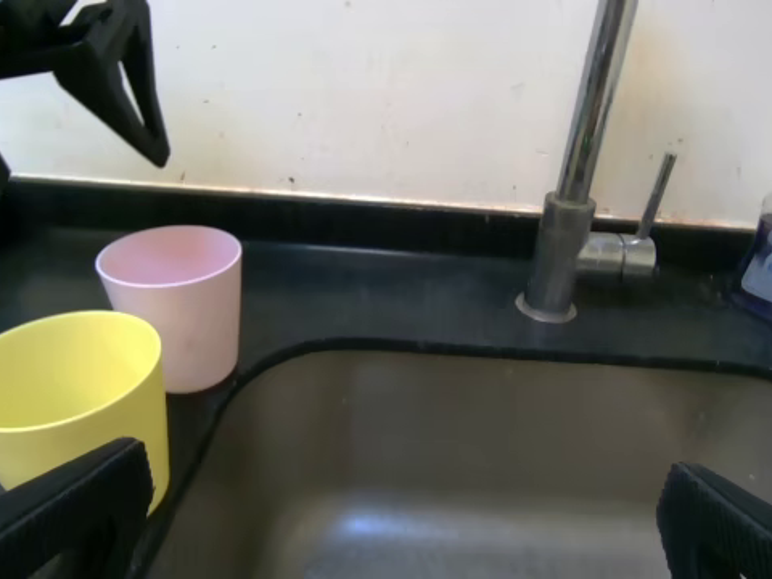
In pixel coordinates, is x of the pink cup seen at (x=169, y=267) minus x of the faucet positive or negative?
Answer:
negative
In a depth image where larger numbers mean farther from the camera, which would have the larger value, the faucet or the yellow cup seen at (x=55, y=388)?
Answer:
the faucet
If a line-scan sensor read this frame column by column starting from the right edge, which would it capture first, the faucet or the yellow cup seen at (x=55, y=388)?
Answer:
the faucet
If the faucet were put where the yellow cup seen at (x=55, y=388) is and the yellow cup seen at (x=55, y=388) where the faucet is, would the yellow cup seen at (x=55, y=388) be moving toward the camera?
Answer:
no
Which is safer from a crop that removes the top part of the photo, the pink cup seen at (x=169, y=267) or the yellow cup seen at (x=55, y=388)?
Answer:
the yellow cup
